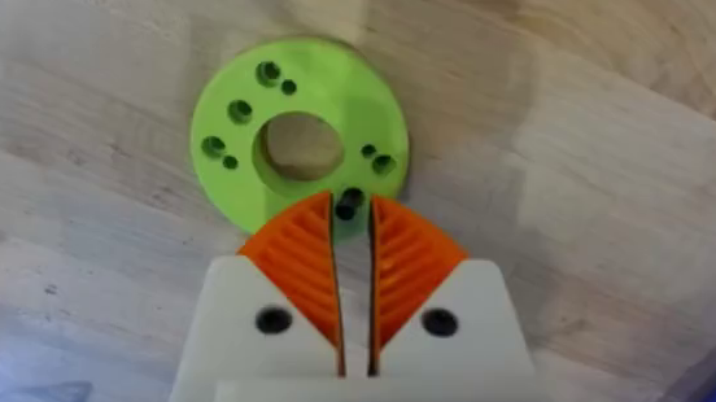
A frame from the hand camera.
Please tell me the depth of the point at column 157, row 74 as seen from the camera.
A) 9 cm
B) 20 cm
B) 20 cm
Along the viewing direction, how far away is the small dark screw at pixel column 348, row 209?
A) 21 cm
B) 11 cm
A) 21 cm
ok so the point at column 116, row 143 and the point at column 640, row 330, which one is further away from the camera in this shot
A) the point at column 640, row 330
B) the point at column 116, row 143
A) the point at column 640, row 330
